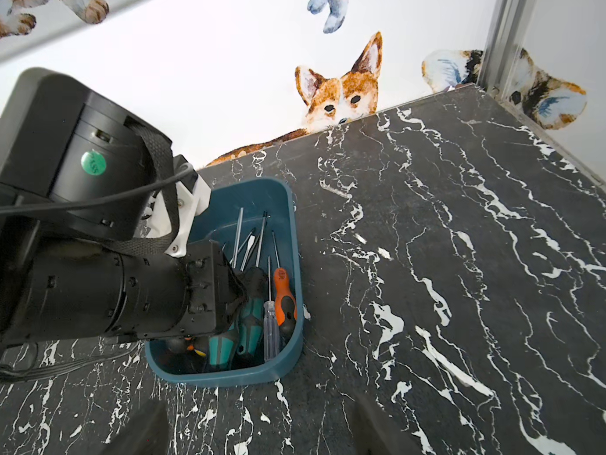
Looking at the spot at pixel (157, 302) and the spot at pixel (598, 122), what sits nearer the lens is the spot at pixel (157, 302).
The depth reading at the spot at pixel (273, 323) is 313 mm.
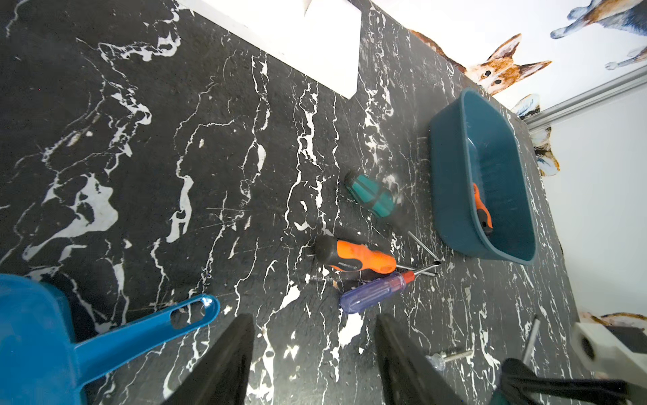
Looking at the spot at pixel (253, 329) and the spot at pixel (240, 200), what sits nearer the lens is the spot at pixel (253, 329).
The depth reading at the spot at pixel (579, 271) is 584 mm.
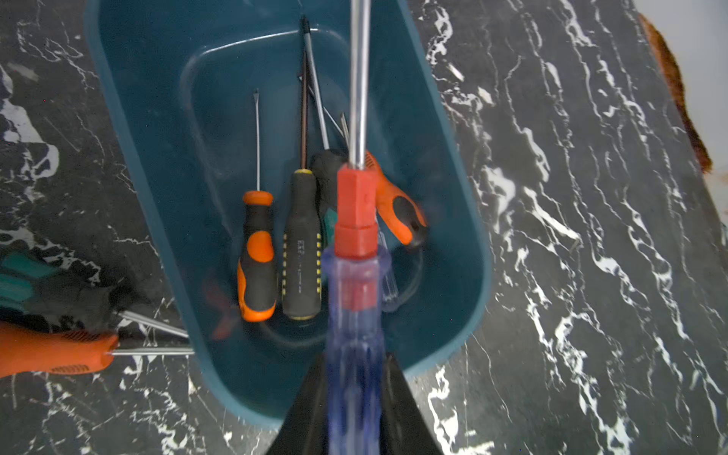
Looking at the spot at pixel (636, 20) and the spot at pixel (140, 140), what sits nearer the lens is the spot at pixel (140, 140).
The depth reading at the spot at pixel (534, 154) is 245 mm.
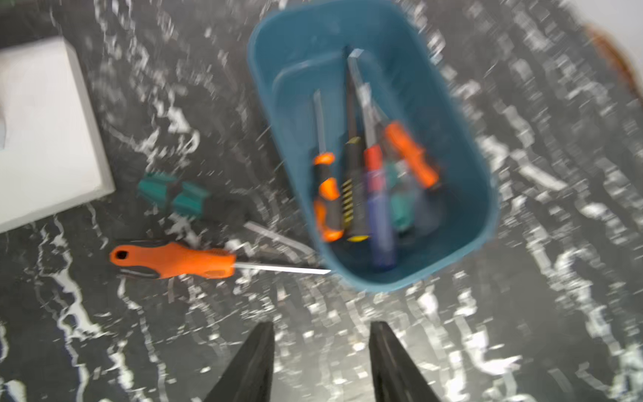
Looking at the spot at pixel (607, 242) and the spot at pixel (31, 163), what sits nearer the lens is the spot at pixel (31, 163).
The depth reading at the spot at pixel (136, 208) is 231 mm.
